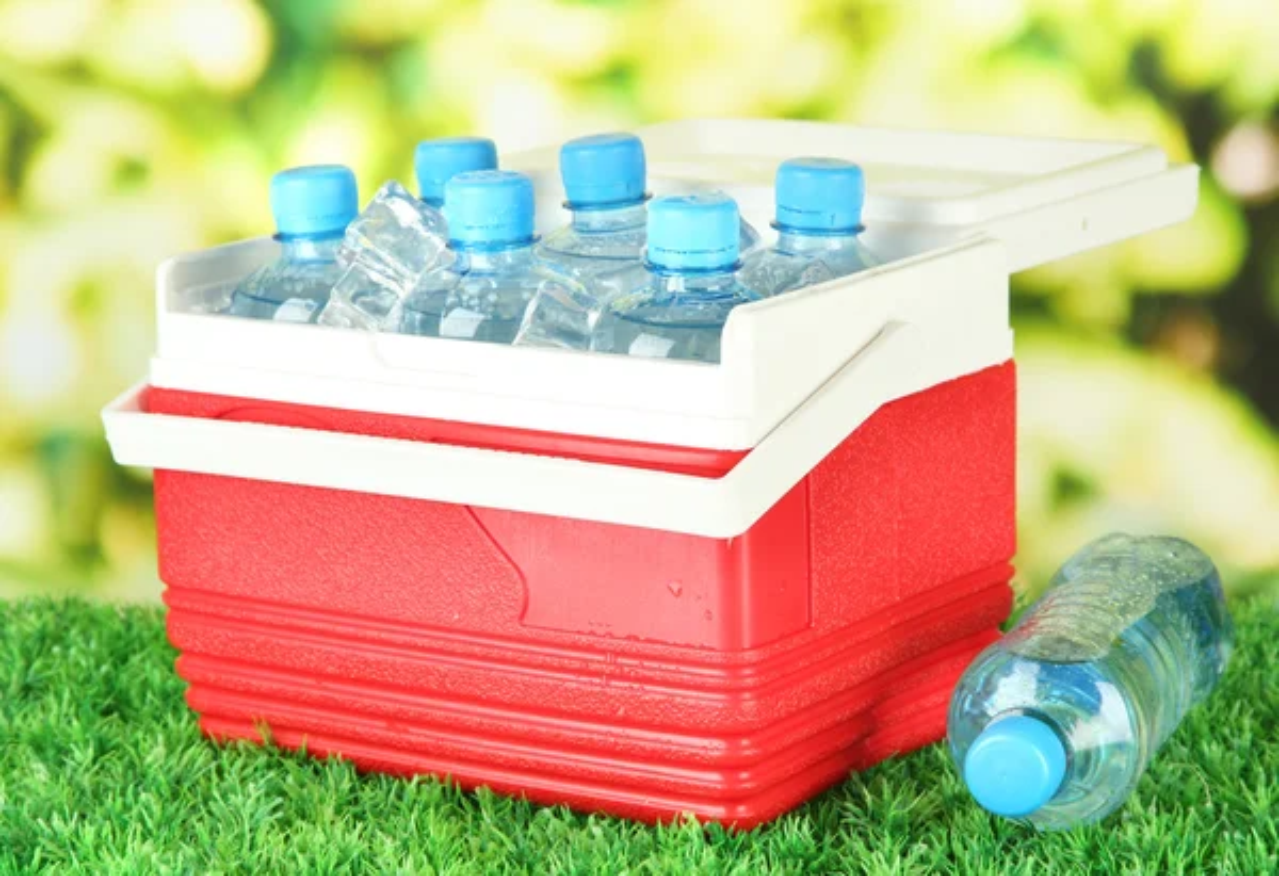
the blue bottle cap @ (1015, 766) depth from viewpoint: 0.964 m
camera range to the spot at pixel (870, 310): 1.016 m
sensor-to-picnic cooler @ (625, 497) distance: 0.977 m
estimated depth of the spot at pixel (203, 589): 1.090 m
